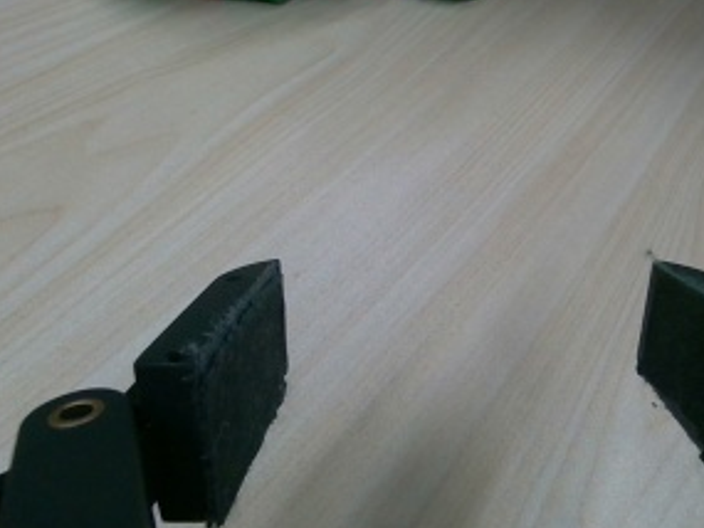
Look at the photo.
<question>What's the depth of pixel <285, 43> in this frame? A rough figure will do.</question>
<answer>about 21 cm</answer>
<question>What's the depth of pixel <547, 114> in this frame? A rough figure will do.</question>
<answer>about 20 cm</answer>
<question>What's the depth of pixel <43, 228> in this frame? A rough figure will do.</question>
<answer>about 16 cm</answer>
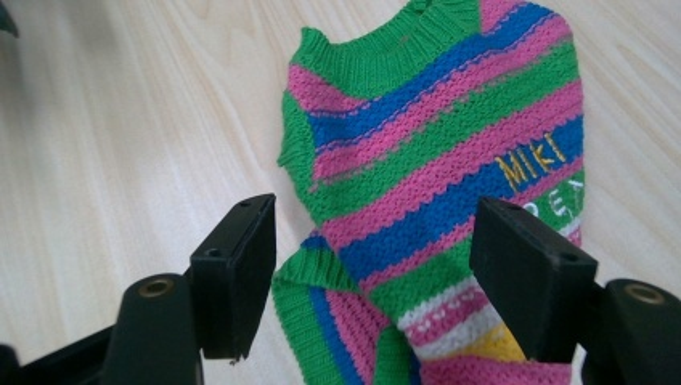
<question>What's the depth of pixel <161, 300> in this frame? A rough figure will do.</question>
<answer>about 6 cm</answer>
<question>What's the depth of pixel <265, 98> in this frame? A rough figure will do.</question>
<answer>about 20 cm</answer>
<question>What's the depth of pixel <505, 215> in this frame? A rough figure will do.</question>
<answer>about 8 cm</answer>
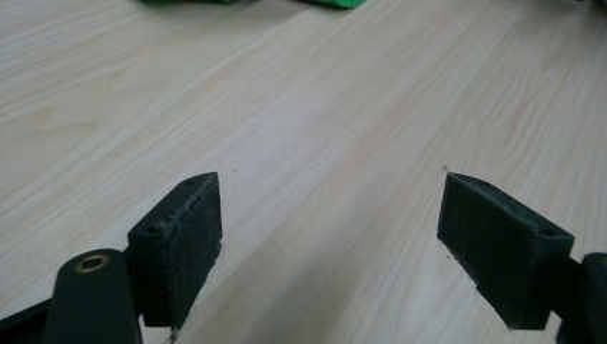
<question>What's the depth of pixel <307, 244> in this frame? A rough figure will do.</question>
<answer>about 14 cm</answer>
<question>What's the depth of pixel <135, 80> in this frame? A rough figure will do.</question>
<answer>about 17 cm</answer>
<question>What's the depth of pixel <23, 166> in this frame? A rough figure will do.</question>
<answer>about 13 cm</answer>
